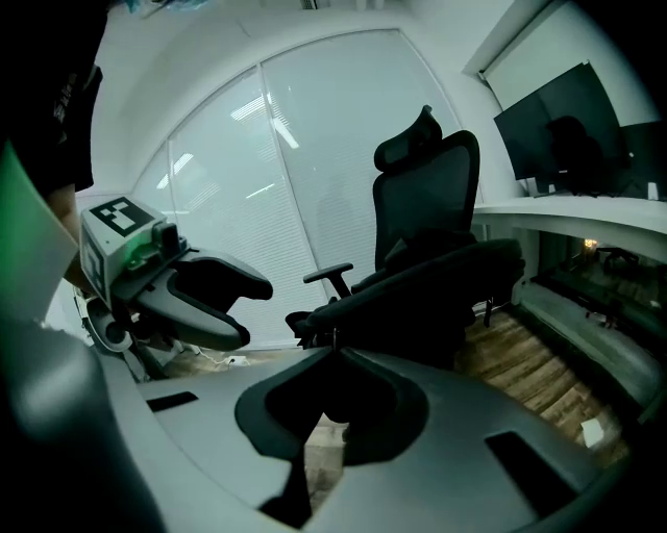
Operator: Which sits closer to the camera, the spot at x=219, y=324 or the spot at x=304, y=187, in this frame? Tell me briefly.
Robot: The spot at x=219, y=324, I think.
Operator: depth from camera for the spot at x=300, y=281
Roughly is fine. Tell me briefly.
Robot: Somewhere near 108 cm.
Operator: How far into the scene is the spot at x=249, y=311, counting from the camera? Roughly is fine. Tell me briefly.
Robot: About 123 cm from the camera.
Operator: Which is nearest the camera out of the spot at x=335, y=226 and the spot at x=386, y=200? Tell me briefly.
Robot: The spot at x=386, y=200, it seems.
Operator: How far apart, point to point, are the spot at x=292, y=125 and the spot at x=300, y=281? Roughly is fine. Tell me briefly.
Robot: Close to 107 cm.
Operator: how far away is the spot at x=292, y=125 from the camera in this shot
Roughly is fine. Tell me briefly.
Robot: The depth is 81 cm.
